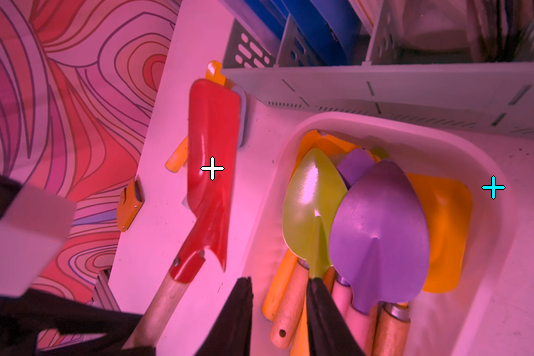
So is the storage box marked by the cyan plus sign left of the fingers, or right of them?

right

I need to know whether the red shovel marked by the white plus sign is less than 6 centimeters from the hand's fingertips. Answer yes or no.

no

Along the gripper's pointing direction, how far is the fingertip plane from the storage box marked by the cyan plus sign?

approximately 3.9 centimeters

